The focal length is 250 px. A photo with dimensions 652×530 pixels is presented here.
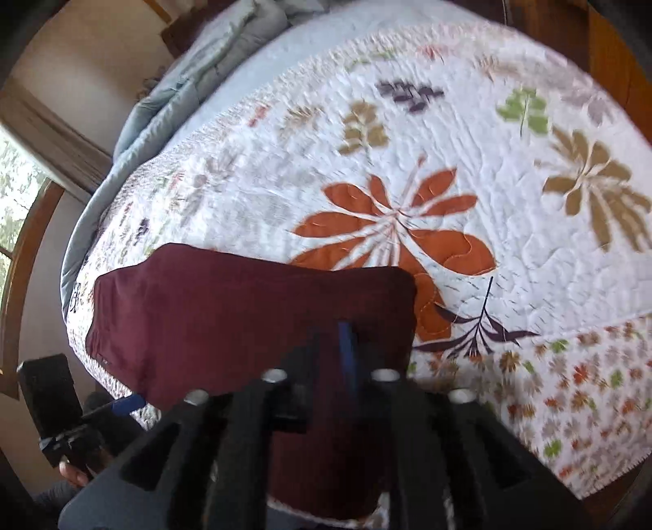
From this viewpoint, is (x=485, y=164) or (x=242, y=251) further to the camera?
(x=242, y=251)

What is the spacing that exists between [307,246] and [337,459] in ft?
0.532

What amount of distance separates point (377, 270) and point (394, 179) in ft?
0.278

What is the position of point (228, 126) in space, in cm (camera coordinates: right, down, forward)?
(-22.9, -32.1, 47.2)

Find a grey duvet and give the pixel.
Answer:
[196, 69]

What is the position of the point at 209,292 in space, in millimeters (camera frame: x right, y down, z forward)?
(-111, 24, 213)

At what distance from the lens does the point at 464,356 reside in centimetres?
12.5

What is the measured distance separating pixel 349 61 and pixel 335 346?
1.537 feet

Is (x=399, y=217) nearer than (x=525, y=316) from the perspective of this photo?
No

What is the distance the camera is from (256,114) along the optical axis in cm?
41.0

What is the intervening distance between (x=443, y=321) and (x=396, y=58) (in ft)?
1.277

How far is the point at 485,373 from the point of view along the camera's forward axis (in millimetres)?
115

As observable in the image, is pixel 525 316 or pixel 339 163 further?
pixel 339 163

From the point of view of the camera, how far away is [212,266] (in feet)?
0.773

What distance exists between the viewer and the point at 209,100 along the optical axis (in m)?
0.745

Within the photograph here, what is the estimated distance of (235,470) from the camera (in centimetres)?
3.9

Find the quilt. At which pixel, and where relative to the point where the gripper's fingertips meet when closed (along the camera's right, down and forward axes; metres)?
[489, 204], offset (0.114, -0.082, 0.019)

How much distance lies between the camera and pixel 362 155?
22.4cm

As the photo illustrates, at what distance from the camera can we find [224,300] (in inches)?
7.88

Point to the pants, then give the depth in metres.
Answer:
(245, 318), 0.181 metres
